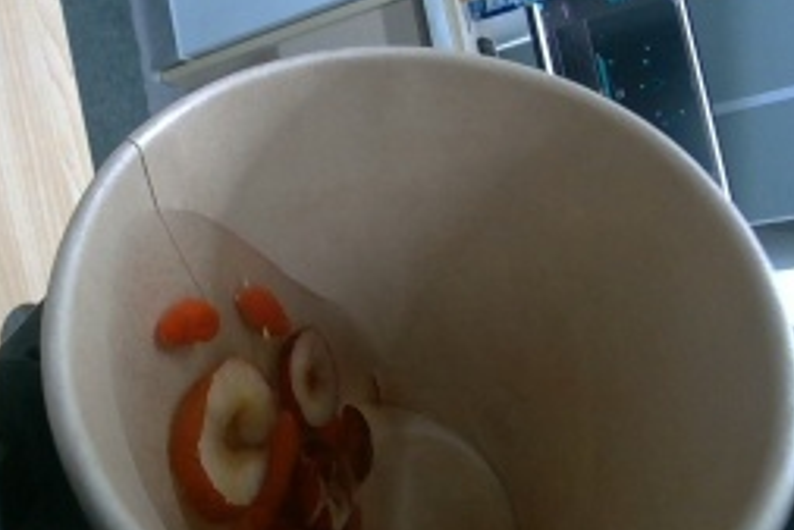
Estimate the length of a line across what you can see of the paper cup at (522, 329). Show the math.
Actual size ≈ 7.7 cm
Edge pixels: (42, 329), (789, 329)
Size in pixels = 789 - 42 = 747 px
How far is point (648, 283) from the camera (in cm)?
8.9
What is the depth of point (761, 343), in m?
0.071
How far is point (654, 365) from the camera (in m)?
0.087
